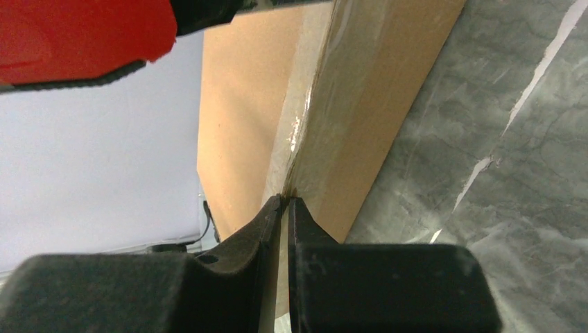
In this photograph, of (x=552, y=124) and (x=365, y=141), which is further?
(x=365, y=141)

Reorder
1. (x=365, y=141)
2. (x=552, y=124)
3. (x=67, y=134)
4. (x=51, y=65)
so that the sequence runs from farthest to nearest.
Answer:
(x=67, y=134), (x=365, y=141), (x=552, y=124), (x=51, y=65)

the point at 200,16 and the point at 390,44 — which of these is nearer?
the point at 200,16

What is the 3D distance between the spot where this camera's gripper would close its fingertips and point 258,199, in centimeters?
4.3

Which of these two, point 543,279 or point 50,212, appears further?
point 50,212

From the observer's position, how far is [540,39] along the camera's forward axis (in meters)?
0.099

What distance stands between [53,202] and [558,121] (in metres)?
0.763

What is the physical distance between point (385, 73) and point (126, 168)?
0.634m

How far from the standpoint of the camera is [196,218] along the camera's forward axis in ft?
2.574

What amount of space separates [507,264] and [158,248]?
444mm

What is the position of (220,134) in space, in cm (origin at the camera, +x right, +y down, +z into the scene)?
(-6.5, -2.5, 24.7)

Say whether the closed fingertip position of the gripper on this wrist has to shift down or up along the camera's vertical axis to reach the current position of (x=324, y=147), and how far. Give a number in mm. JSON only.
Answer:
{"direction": "up", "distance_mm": 26}

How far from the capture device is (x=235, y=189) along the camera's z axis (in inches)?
8.91

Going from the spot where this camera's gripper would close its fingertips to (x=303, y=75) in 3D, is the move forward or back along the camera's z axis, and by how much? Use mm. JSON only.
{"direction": "back", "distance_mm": 34}

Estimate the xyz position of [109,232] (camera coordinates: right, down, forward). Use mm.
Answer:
(-440, 157, 692)

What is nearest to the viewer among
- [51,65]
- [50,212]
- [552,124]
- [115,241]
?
[51,65]

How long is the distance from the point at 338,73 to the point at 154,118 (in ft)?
1.847

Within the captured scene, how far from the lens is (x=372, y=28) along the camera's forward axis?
10.5cm

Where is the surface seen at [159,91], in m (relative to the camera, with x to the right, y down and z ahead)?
(-0.260, -0.136, 0.558)

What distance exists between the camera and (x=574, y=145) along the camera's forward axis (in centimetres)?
9.4

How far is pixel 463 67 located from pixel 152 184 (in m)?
0.679

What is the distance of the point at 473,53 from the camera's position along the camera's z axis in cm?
11.9

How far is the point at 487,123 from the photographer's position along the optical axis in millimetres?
117

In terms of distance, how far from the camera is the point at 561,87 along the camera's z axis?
0.312 ft

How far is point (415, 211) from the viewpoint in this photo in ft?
0.500

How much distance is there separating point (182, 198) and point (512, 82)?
28.47 inches

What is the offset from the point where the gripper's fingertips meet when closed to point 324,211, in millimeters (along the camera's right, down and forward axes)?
(20, 6, 15)
